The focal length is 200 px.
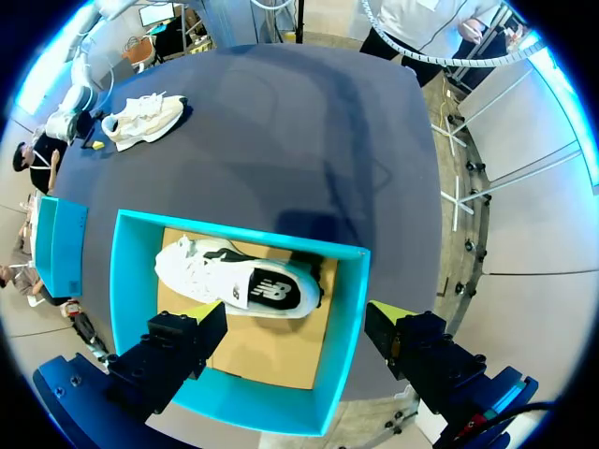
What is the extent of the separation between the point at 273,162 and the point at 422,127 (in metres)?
0.400

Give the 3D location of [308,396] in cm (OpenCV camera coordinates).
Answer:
(2.1, 32.5, 28.2)

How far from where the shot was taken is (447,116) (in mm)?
1249

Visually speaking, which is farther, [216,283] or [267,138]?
[267,138]

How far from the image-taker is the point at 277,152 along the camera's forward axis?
0.377 m

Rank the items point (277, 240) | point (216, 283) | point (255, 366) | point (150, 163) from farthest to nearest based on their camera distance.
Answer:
point (150, 163) → point (255, 366) → point (216, 283) → point (277, 240)

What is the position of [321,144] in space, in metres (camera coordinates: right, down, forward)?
(0.049, -0.174, 0.380)

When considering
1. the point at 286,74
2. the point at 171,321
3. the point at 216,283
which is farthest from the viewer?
the point at 286,74

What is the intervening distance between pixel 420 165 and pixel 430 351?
0.447m

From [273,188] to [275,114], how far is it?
0.603ft

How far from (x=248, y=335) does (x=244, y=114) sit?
47.0 centimetres

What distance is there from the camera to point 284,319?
329mm

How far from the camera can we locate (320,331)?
0.326 m

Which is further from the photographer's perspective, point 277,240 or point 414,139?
point 414,139

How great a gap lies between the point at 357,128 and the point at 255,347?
1.643 ft

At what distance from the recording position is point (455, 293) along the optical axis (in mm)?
1070

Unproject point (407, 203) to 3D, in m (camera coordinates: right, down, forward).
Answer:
(0.228, -0.053, 0.364)

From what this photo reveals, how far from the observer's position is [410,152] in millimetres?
381

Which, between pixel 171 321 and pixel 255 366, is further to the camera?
pixel 255 366

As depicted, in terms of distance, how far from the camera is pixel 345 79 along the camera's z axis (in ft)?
1.352

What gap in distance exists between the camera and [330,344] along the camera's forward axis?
0.276 m

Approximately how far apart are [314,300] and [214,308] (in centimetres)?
16.2

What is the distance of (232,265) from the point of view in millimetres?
251
